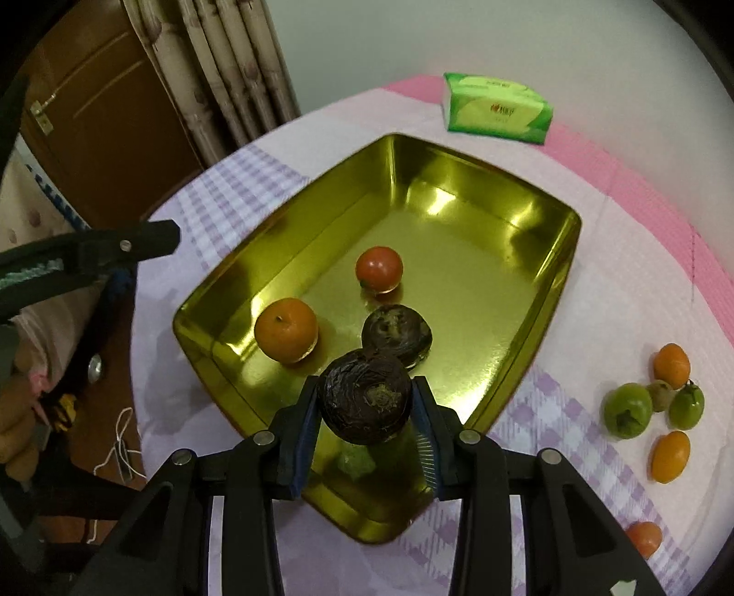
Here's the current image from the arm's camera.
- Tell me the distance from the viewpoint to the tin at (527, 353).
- Approx. 115 mm
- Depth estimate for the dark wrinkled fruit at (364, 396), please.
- Approx. 103 mm
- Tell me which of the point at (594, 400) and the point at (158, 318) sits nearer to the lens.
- The point at (594, 400)
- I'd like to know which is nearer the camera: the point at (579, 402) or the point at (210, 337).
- The point at (579, 402)
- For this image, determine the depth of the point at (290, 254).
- Approx. 205 mm
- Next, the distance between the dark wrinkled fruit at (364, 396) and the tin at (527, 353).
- Approx. 78 mm
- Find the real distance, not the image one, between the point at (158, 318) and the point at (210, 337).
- Approx. 82 mm
